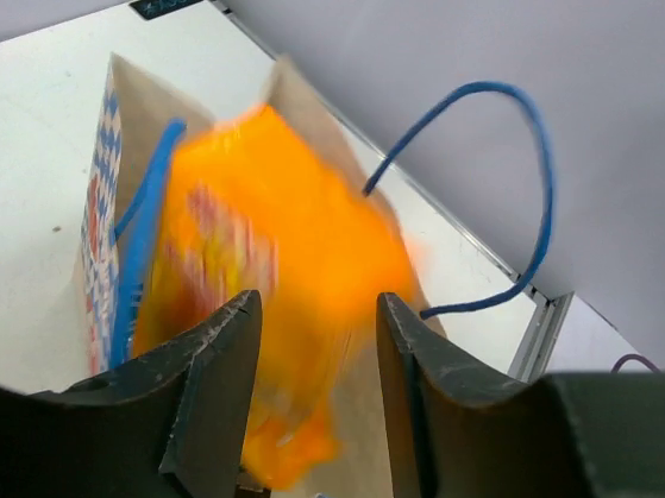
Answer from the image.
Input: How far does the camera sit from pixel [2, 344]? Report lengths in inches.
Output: Its depth is about 15.2 in.
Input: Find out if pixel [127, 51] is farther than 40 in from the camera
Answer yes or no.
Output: No
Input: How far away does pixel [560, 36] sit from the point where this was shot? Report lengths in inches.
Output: Close to 20.2 in.
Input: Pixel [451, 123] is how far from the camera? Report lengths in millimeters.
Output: It's roughly 647 mm from the lens.
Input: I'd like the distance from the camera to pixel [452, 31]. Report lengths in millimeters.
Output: It's roughly 575 mm from the lens.
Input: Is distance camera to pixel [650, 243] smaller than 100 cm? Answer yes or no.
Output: Yes
